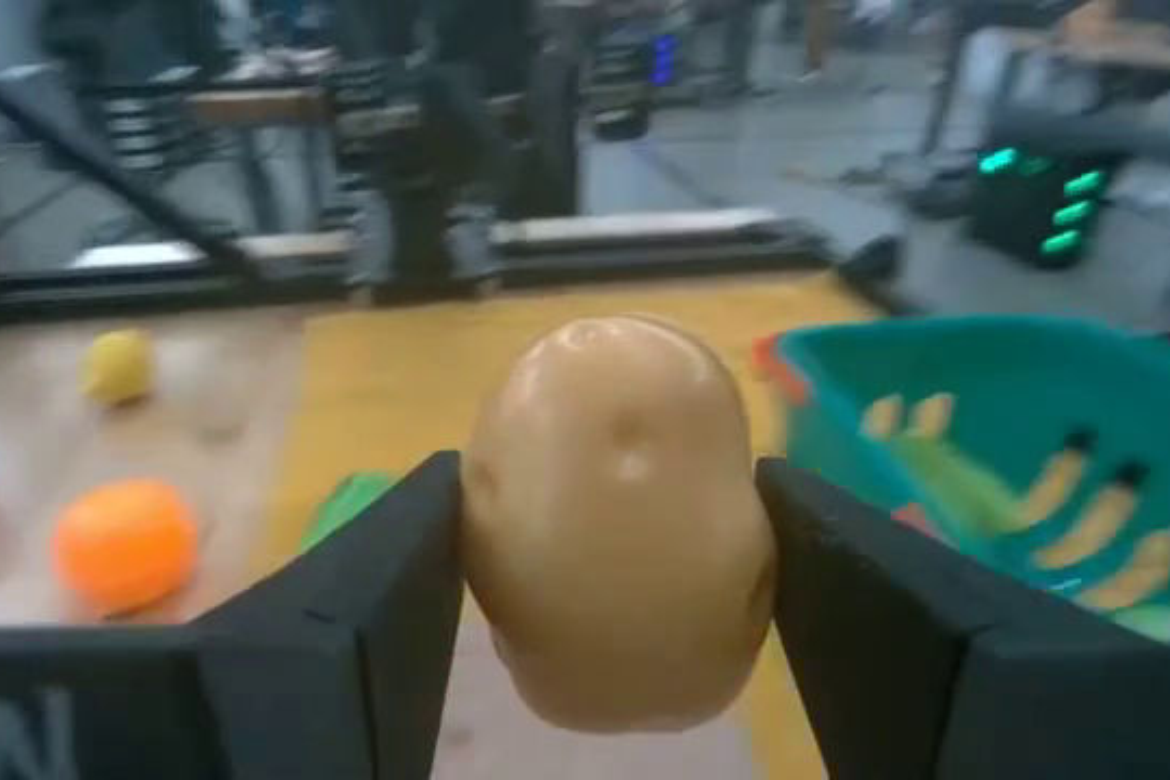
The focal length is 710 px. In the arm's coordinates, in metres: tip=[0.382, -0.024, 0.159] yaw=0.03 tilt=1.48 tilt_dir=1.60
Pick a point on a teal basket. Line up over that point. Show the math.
Teal basket: at (1032, 432)
Going straight down, the gripper lands at: (609, 505)
Error right in the picture ≈ 0.229 m
Error up in the picture ≈ 0.209 m
Picture right, in the arm's axes = (cos(yaw), sin(yaw)) = (cos(0.03), sin(0.03)) = (1.000, 0.030)
Picture up, in the arm's axes = (-sin(yaw), cos(yaw)) = (-0.030, 1.000)
Move = error right * picture right + error up * picture up = 0.229 * (1.000, 0.030) + 0.209 * (-0.030, 1.000) = (0.223, 0.216) m
New position = tip + move = (0.382, -0.024) + (0.223, 0.216) = (0.605, 0.192) m
Length of the move = sqrt(0.223^2 + 0.216^2) = 0.310 m
Lined up already (within 0.02 m)? 0.310 >= 0.02, so no
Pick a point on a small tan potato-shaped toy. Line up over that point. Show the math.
Small tan potato-shaped toy: at (618, 538)
Going straight down, the gripper lands at: (609, 505)
Error right in the picture ≈ -0.001 m
Error up in the picture ≈ -0.020 m
Picture right, in the arm's axes = (cos(yaw), sin(yaw)) = (cos(0.03), sin(0.03)) = (1.000, 0.030)
Picture up, in the arm's axes = (-sin(yaw), cos(yaw)) = (-0.030, 1.000)
Move = error right * picture right + error up * picture up = -0.001 * (1.000, 0.030) + (-0.020) * (-0.030, 1.000) = (0.000, -0.020) m
New position = tip + move = (0.382, -0.024) + (0.000, -0.020) = (0.382, -0.044) m
Length of the move = sqrt(0.000^2 + (-0.020)^2) = 0.02000 m
Lined up already (within 0.02 m)? 0.02000 >= 0.02, so no
